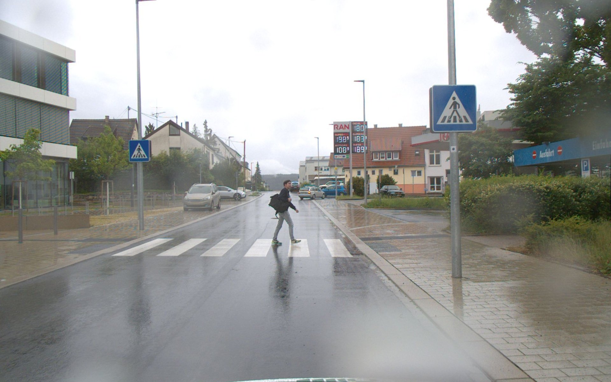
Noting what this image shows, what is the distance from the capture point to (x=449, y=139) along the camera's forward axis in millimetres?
43233

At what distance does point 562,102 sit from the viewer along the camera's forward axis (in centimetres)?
3383

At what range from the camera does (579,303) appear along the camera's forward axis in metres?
6.41

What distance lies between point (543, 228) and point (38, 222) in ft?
54.0

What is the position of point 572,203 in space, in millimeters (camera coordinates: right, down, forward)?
(7815, 434, 15324)

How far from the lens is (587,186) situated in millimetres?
15897

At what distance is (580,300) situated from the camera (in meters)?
6.61

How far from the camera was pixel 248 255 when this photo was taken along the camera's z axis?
1180cm

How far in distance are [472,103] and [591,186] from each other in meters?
9.48

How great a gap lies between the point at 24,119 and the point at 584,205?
135 feet

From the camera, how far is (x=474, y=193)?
1629cm

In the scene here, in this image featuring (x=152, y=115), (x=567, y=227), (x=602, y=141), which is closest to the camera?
(x=567, y=227)

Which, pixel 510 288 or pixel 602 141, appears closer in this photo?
pixel 510 288

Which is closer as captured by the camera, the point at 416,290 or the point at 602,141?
the point at 416,290

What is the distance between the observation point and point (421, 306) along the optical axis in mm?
6846

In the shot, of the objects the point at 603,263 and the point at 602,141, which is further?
the point at 602,141

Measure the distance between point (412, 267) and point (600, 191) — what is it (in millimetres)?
9512

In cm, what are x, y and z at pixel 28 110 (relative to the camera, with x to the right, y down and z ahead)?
(-2294, -603, 4185)

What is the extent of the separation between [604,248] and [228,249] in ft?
27.0

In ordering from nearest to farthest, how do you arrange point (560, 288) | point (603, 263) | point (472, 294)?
point (560, 288) → point (472, 294) → point (603, 263)

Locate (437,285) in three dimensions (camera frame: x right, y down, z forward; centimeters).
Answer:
(199, 146, 805)

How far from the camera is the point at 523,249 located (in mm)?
11163

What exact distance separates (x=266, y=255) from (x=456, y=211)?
7.67m
